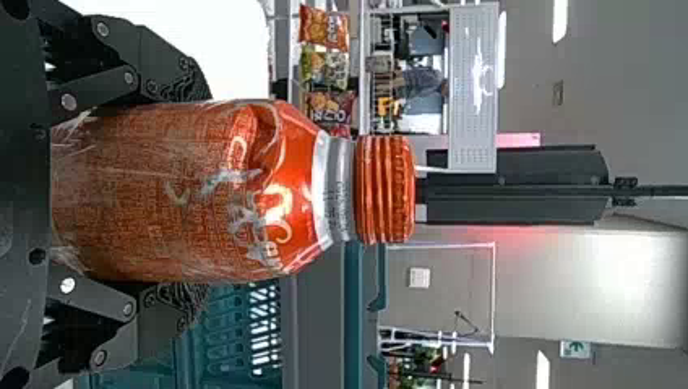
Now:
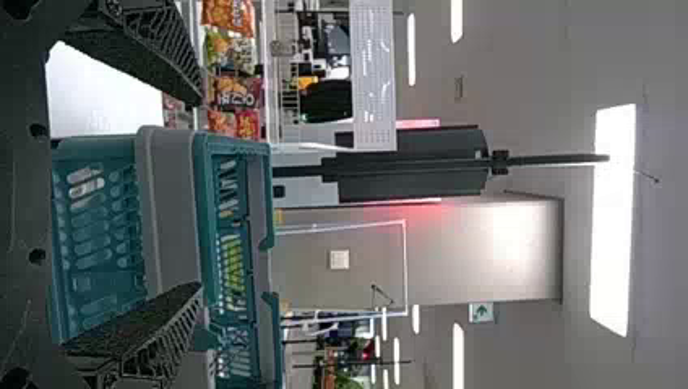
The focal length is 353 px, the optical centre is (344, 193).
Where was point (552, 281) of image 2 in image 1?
[678, 327]
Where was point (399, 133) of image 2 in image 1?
[500, 153]
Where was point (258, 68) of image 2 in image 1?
[350, 83]
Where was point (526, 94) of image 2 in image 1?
[651, 103]
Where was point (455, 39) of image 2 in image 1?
[556, 40]
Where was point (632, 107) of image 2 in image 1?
out of view
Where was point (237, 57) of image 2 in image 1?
[331, 73]
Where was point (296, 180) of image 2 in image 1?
hidden
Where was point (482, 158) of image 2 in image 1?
[602, 185]
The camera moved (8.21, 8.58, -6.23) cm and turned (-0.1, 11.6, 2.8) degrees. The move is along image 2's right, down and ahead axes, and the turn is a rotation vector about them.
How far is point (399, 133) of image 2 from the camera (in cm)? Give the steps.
Match in image 1: (500, 153)
Lens distortion: small
Corrected for the turn = (500, 153) rotated by (0.1, -11.6, -2.8) degrees = (419, 150)
Disparity in x = 419 - 399 = 20 px
Pixels from centre = 419 - 344 = 75 px
Depth = (focal length * move right - pixels from centre * move ahead) / disparity = (353 * 8.21 - 75 * (-6.23)) / 20 = (2898.13 - (-467.25)) / 20 = 3365.38 / 20 = 168.3 cm
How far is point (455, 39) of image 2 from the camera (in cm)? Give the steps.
Match in image 1: (556, 40)
Lens distortion: small
Corrected for the turn = (556, 40) rotated by (0.1, -11.6, -2.8) degrees = (462, 45)
Disparity in x = 462 - 455 = 7 px, too small to triangulate
Depth by eye: about 432.5 cm
